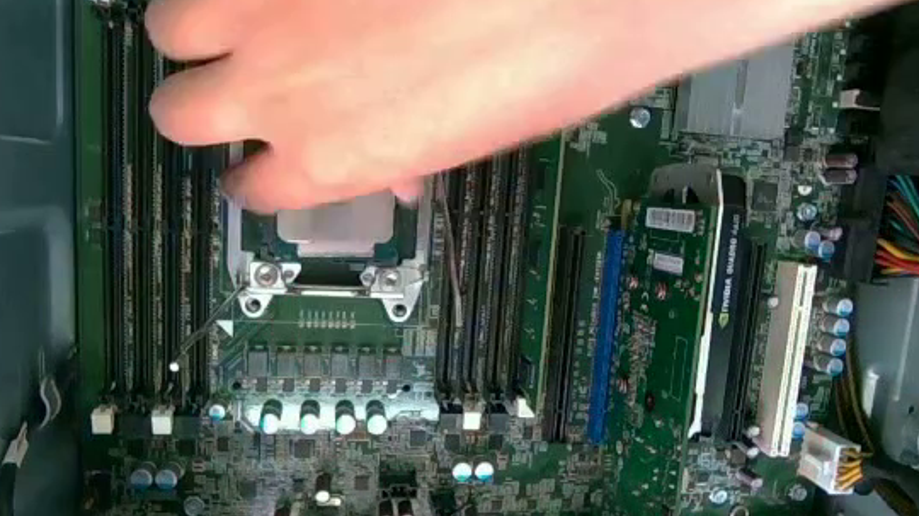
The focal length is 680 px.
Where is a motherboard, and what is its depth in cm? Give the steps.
Position in the image: (591, 338)
Edge pixels: (78, 251), (834, 243)
Size in the image = √((834 − 78)² + (251 − 243)²) = 756 px
True size ≈ 30.5 cm
Depth = focal length × true size / size in the image = 680 × 30.5 / 756 = 27.4 cm
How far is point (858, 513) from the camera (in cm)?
30.7
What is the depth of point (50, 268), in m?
0.236
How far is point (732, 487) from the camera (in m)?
0.313
